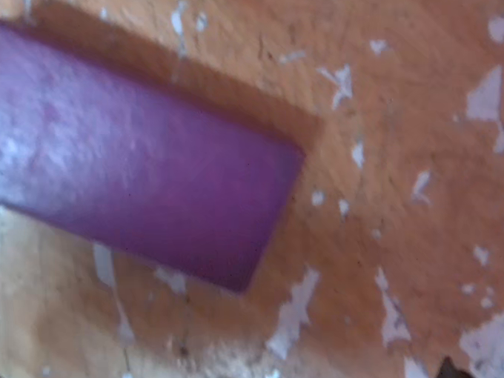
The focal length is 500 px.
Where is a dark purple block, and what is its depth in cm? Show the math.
Pixel: (78, 144)
Edge pixels: (84, 236), (148, 82)
Size in the image = sqrt((148 - 84)**2 + (236 - 82)**2) = 167 px
Physical size ~ 2.8 cm
Distance from the camera = focal length * physical size / size in the image = 500 * 2.8 / 167 = 8.4 cm
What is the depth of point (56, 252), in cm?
10.5
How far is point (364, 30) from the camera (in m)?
0.103
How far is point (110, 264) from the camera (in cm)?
10.6
